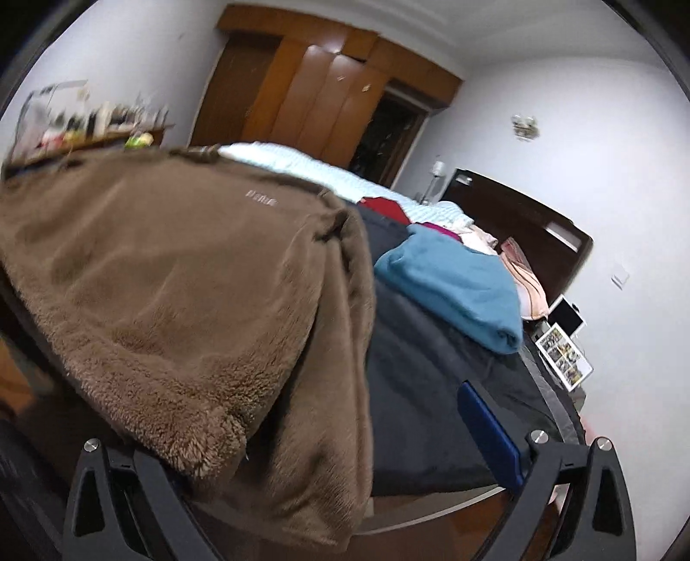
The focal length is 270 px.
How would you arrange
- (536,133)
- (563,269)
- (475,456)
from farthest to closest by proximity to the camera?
(536,133), (563,269), (475,456)

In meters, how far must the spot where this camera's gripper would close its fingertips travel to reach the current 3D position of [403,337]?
0.16

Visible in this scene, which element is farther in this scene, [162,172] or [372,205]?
[372,205]

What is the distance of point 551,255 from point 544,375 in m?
1.29

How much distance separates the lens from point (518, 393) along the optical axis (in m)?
0.28

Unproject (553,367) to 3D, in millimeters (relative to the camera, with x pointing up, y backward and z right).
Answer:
(-264, -855, 861)

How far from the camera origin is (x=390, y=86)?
2866 mm

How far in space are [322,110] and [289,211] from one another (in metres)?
3.32

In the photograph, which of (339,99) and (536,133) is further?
(339,99)

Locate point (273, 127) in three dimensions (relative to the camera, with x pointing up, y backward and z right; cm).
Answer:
(229.5, -277.8, -98.3)

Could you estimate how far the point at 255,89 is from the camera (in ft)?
8.99

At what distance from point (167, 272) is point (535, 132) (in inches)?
97.14

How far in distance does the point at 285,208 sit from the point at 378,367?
0.30 meters

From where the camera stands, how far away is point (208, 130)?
301.1 cm

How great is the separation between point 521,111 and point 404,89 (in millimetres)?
1991

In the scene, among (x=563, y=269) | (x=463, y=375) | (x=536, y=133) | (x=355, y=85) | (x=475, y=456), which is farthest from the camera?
(x=355, y=85)

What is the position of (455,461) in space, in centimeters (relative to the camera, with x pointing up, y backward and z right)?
(-12.1, -16.9, 8.2)

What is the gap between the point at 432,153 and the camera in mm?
2983

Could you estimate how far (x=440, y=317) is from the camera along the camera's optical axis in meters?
0.35

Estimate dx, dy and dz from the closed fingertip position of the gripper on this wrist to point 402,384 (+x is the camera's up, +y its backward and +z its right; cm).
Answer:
(-3.3, -9.4, 4.5)

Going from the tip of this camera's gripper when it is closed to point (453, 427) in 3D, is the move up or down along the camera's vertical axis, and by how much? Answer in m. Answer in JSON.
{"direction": "down", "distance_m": 0.068}

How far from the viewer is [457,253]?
0.46m

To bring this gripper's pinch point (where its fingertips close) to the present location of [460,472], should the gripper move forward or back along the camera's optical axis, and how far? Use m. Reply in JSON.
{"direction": "forward", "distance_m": 0.034}

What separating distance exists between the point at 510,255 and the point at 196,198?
167.7cm

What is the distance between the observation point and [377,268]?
36.5 centimetres

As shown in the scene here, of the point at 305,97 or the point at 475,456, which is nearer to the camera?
the point at 475,456

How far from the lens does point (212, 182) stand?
40.9cm
